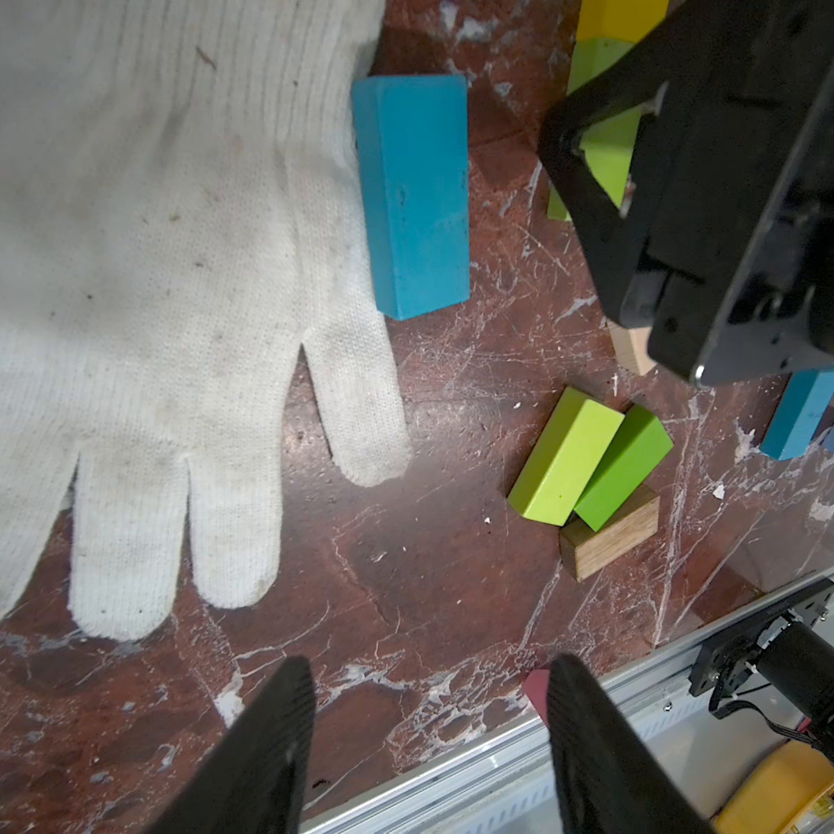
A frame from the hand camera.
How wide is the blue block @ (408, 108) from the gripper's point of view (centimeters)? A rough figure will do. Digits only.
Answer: 3
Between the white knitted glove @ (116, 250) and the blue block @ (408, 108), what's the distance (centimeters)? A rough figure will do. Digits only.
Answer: 8
